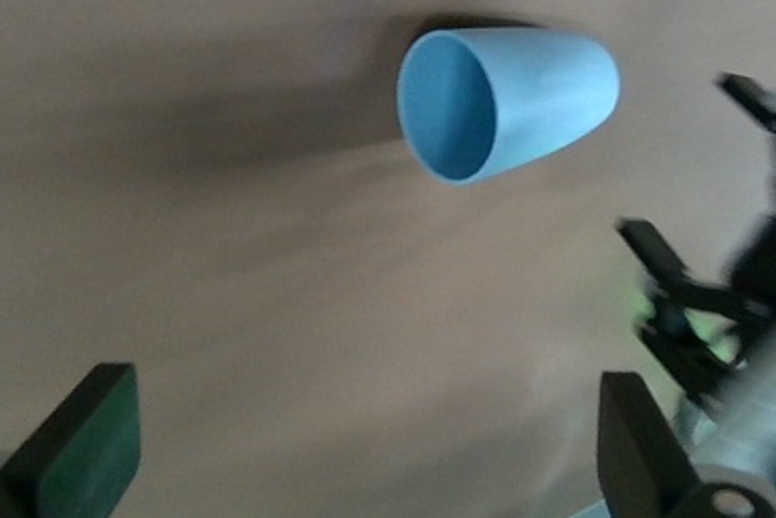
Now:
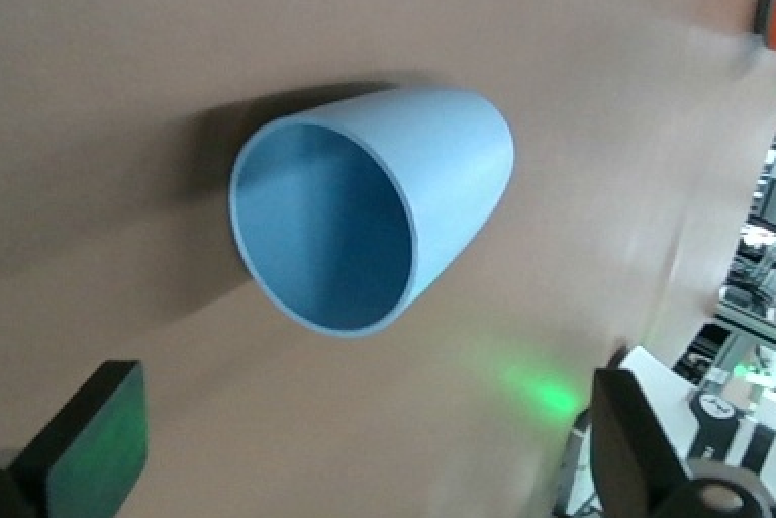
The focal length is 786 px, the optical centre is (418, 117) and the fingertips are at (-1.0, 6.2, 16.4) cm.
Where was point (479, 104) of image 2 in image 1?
[595, 53]
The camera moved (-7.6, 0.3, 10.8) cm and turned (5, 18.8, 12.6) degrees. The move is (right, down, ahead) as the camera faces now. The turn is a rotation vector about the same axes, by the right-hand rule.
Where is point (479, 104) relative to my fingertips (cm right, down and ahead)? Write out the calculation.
Match in image 1: (595, 53)
Lens distortion: small
Without the rotation = (595, 53) rotated by (-5, -18.8, -12.6) degrees = (325, 114)
Disparity in x = 325 − 479 = -154 px
Pixels from centre = 325 − 418 = -93 px
Depth = (focal length × move right − pixels from centre × move ahead) ÷ disparity = (786 × (-7.6) − (-93) × 10.8) ÷ (-154) = (-5973.6 − (-1004.4)) ÷ (-154) = -4969.2 ÷ (-154) = 32.3 cm
Right of the camera = (x − centre x) × depth ÷ focal length = (479 − 418) × 32.3 ÷ 786 = 2.5 cm
Down from the camera = (y − centre y) × depth ÷ focal length = (104 − 117) × 32.3 ÷ 786 = -0.5 cm
Offset = (right, down, depth) − fingertips = (2.5, -0.5, 32.3) − (-1.0, 6.2, 16.4) = (3.5, -6.7, 15.9) cm
Would closing now pinch that exact spot? no
